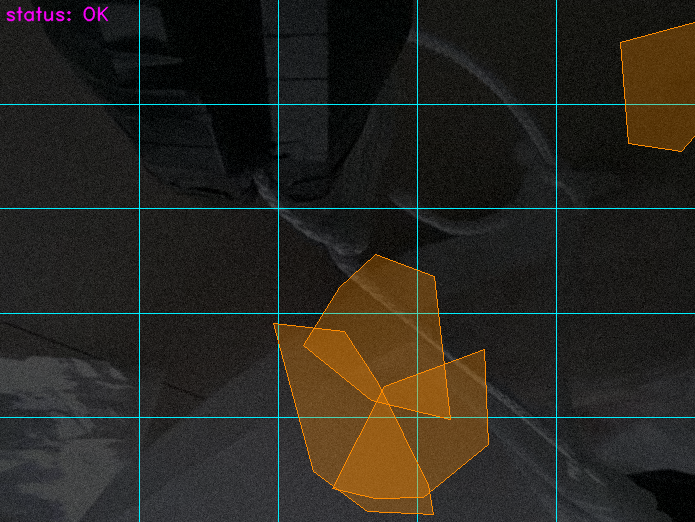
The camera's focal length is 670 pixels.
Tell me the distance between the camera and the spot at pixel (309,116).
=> Close to 0.068 meters.
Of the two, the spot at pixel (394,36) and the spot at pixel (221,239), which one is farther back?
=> The spot at pixel (221,239), I'd say.
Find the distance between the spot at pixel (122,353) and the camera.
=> 0.247 meters.
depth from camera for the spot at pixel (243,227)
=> Somewhere near 0.209 meters.
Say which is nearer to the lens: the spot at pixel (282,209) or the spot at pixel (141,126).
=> Going with the spot at pixel (141,126).
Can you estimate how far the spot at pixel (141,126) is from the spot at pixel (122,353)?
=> 0.196 meters or so.
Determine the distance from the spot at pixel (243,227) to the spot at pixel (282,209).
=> My estimate is 0.120 meters.
